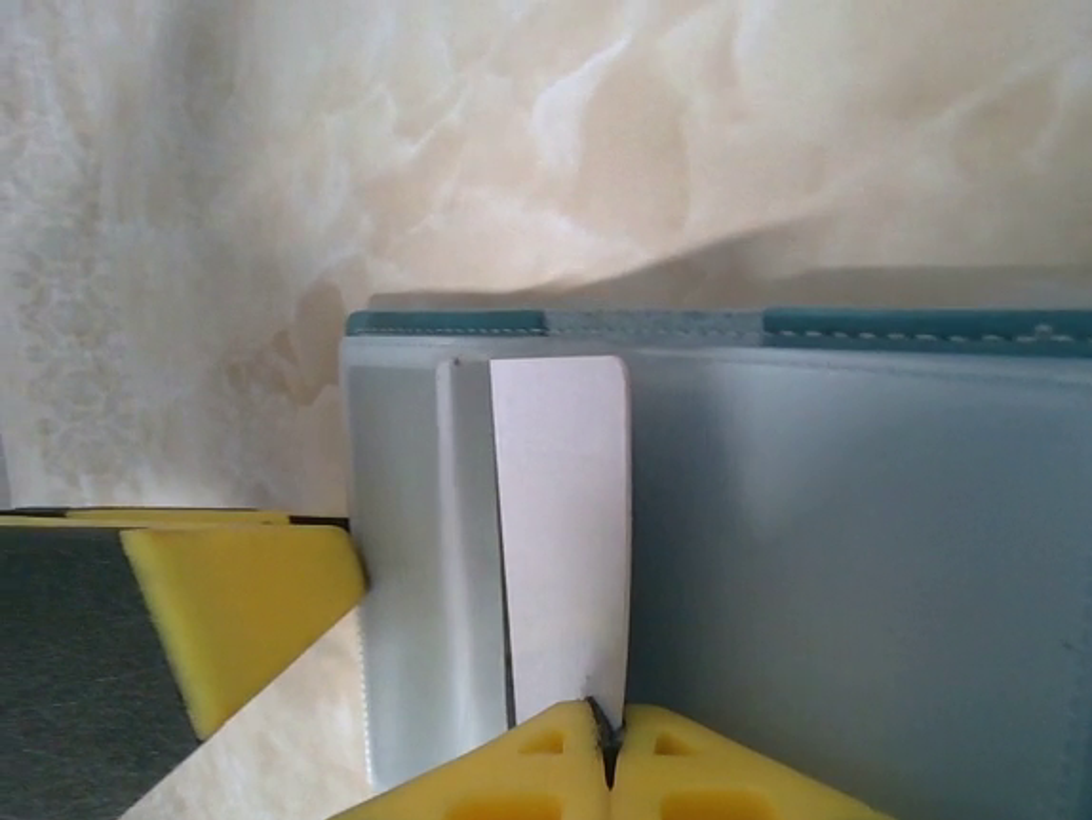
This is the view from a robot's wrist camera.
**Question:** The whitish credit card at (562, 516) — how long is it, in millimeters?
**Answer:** 41 mm

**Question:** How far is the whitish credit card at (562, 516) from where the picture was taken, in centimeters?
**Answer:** 8.7 cm

